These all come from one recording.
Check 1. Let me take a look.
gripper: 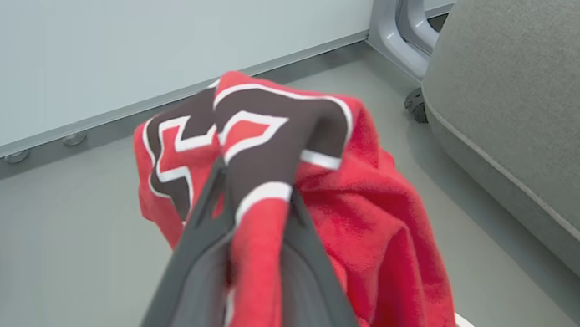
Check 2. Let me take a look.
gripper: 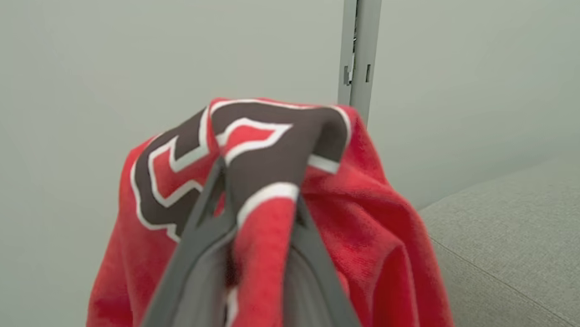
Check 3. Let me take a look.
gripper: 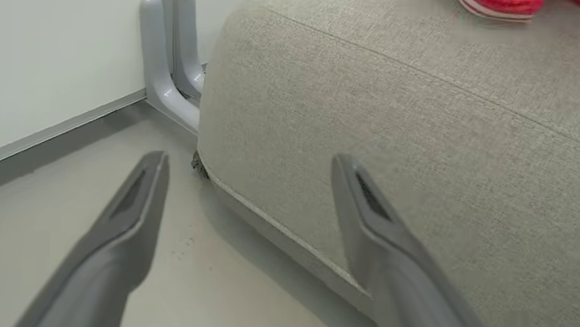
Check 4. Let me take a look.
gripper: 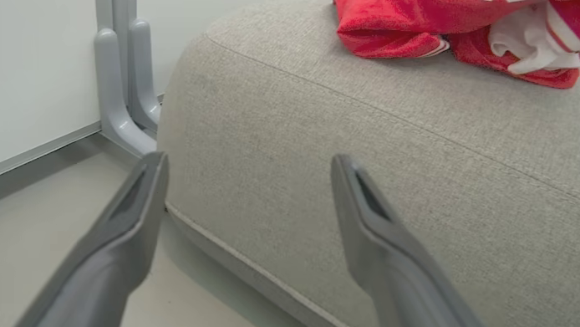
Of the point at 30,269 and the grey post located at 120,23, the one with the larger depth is the grey post located at 120,23.
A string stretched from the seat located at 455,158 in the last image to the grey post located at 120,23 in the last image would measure 53 cm.
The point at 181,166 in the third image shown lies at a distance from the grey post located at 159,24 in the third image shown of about 23 cm.
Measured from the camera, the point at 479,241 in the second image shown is 54 cm away.
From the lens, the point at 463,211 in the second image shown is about 60 cm away.
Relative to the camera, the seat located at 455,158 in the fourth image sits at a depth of 32 cm.
